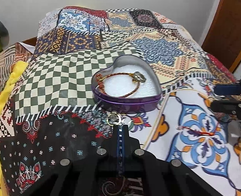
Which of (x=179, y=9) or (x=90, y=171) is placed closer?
(x=90, y=171)

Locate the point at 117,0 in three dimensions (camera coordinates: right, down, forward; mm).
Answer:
(-32, -1062, 968)

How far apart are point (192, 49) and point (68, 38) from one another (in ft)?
1.32

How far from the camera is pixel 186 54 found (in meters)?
0.24

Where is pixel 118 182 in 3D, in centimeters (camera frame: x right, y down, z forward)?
(-0.3, 9.0, 10.2)

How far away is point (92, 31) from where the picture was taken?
1.212ft

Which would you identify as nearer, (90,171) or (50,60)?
(90,171)

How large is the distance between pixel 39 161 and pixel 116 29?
0.50 metres

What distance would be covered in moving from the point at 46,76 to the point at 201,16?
221.4 cm

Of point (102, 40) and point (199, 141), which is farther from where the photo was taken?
point (102, 40)

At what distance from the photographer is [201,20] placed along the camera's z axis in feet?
4.24

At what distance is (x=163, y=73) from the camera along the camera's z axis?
22.1 cm

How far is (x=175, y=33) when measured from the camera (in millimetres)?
521

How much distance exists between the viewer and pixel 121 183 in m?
0.10

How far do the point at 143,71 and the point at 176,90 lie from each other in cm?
6.3

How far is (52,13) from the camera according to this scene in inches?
13.96

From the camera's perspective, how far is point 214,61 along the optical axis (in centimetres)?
28.9
